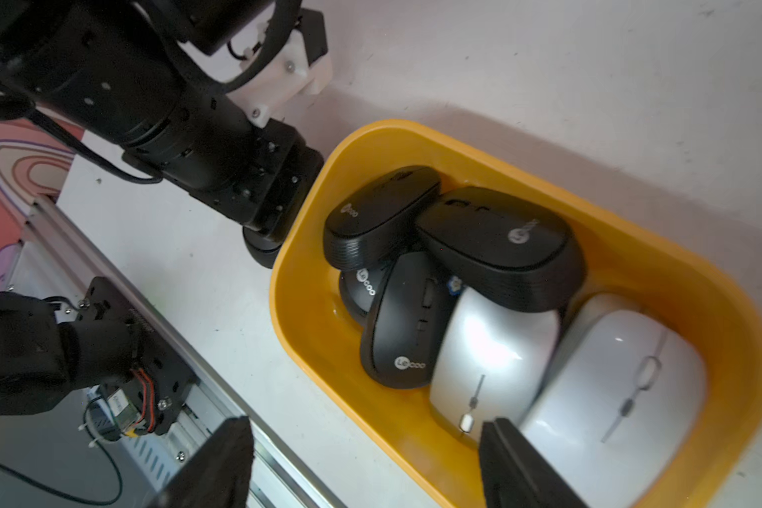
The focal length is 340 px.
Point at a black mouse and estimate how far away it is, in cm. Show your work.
Pixel: (410, 313)
Edges: (370, 307), (444, 331)
Span in pixels = sqrt((444 - 370)^2 + (331 - 307)^2) = 78 px
Real span ≈ 5.0 cm
Depth = focal length * real span / span in pixels = 340 * 5.0 / 78 = 21.8 cm
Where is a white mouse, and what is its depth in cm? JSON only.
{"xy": [610, 421], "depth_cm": 16.8}
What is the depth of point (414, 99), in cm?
28.7
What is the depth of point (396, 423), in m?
0.213
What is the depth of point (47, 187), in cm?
49.7
